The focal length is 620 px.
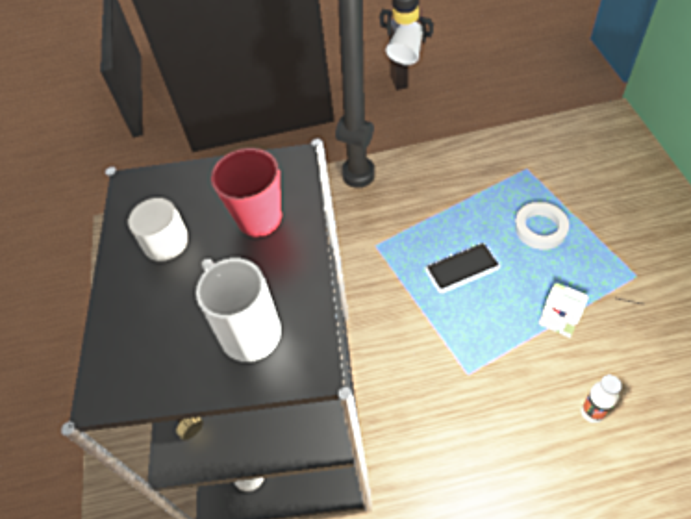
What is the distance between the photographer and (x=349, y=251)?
4.761 feet

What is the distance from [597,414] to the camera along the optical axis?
3.829ft

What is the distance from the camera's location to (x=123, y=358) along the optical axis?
2.419 feet

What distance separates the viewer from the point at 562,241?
55.84 inches

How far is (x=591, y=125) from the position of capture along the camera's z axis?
63.19 inches

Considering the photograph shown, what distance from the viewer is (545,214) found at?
1.455 m

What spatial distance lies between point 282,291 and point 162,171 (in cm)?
28.2

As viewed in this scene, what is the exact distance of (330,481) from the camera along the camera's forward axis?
116.6 centimetres

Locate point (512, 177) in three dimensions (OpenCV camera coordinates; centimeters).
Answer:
(40.8, -20.3, 153.3)

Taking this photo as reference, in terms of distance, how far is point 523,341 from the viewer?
4.262 feet

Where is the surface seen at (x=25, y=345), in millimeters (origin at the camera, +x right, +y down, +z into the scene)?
(-1138, 304, 2216)

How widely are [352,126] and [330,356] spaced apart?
79.0cm

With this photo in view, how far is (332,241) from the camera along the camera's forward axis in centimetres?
110.4

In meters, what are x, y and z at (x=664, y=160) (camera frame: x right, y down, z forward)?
(0.772, -0.242, 1.525)

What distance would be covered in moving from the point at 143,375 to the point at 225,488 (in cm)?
53.0
